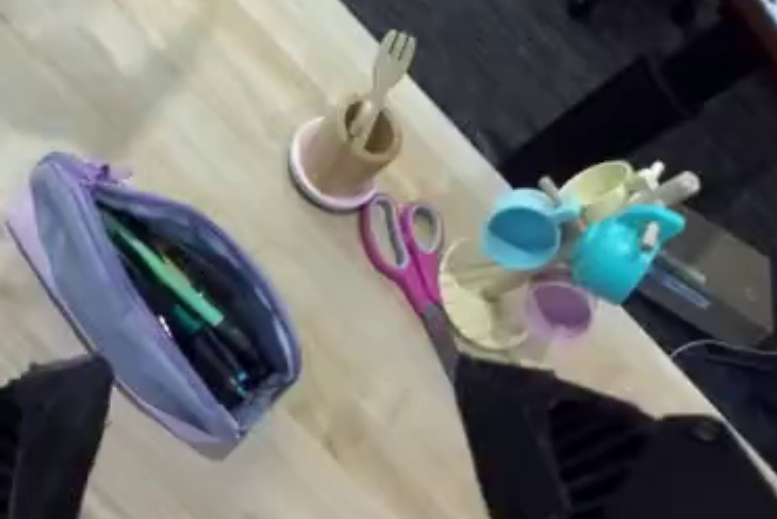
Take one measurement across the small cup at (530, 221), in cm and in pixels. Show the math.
Actual size ≈ 6.0 cm
Edges: (508, 267), (544, 194)
Apparent size = √((544 - 508)² + (267 - 194)²) = 81 px
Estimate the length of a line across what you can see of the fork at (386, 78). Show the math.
Actual size ≈ 8.9 cm
Edges: (361, 149), (403, 32)
Apparent size = √((403 - 361)² + (149 - 32)²) = 124 px
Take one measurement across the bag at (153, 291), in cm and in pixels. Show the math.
Actual size ≈ 20.7 cm
Edges: (33, 170), (267, 405)
Apparent size = √((267 - 33)² + (405 - 170)²) = 332 px
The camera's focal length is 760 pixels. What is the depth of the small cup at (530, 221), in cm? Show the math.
Distance = focal length × actual size / apparent size = 760 × 6.0 / 81 = 56.3 cm
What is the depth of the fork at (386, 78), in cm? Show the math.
Distance = focal length × actual size / apparent size = 760 × 8.9 / 124 = 54.5 cm
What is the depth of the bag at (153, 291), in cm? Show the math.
Distance = focal length × actual size / apparent size = 760 × 20.7 / 332 = 47.4 cm
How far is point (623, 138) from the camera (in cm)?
148.4
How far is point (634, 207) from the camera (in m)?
0.475
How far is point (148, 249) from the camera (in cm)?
49.5
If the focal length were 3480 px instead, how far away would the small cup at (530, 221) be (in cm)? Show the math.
Distance = focal length × actual size / apparent size = 3480 × 6.0 / 81 = 257.8 cm
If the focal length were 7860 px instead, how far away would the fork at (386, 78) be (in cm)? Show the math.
Distance = focal length × actual size / apparent size = 7860 × 8.9 / 124 = 564.1 cm
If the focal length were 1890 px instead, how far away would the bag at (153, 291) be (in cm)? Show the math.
Distance = focal length × actual size / apparent size = 1890 × 20.7 / 332 = 117.8 cm
